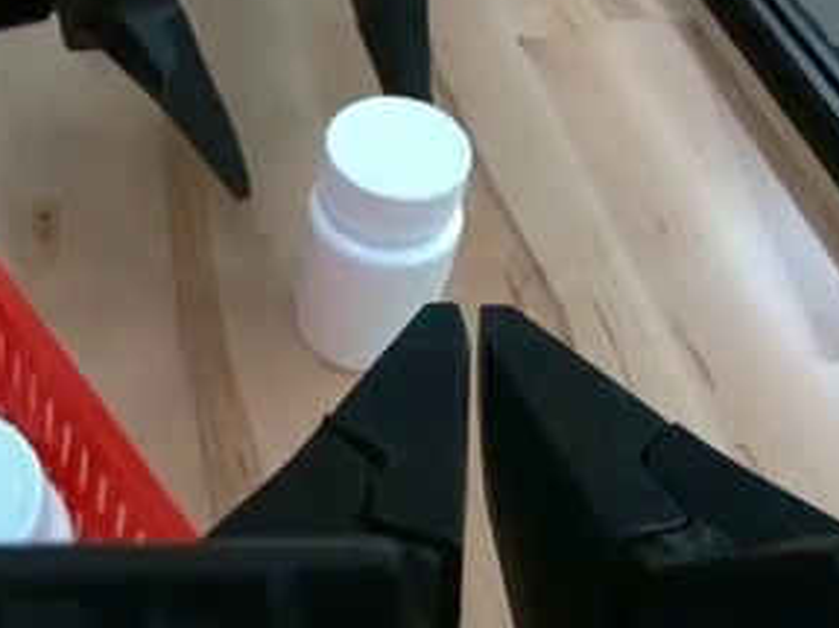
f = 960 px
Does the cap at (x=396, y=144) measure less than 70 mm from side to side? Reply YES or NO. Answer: YES
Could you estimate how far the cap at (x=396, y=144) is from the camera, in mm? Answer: 229
